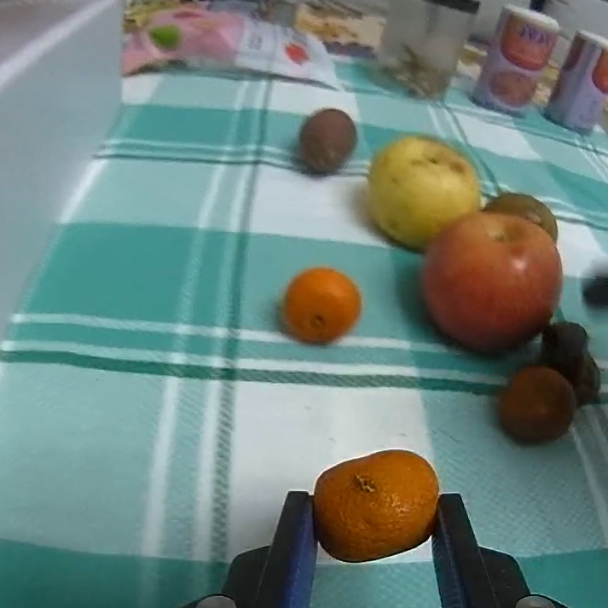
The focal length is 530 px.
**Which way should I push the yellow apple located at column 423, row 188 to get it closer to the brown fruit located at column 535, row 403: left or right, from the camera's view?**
right

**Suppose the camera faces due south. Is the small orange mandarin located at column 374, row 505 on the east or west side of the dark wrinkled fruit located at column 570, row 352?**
east

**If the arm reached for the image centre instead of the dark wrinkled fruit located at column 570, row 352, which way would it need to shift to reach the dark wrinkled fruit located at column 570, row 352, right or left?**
right

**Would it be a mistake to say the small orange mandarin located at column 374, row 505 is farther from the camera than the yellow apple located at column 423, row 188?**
yes

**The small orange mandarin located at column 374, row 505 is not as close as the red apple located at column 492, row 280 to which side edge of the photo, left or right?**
right

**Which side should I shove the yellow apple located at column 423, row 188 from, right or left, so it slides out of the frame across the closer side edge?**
left

